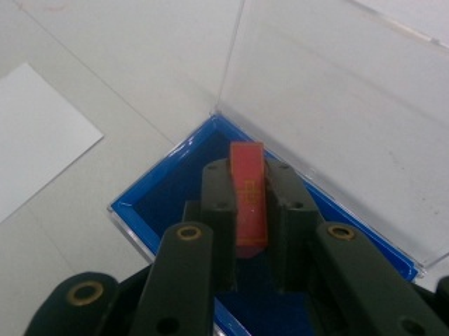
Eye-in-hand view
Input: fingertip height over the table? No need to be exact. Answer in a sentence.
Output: To bring its tips level with the table, the hand must descend 6 cm.
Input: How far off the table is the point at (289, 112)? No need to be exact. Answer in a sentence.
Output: Relative to the table, the height of the point at (289, 112) is 0 cm.
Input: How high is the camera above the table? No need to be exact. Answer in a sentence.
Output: The lens's height over the table is 17 cm.
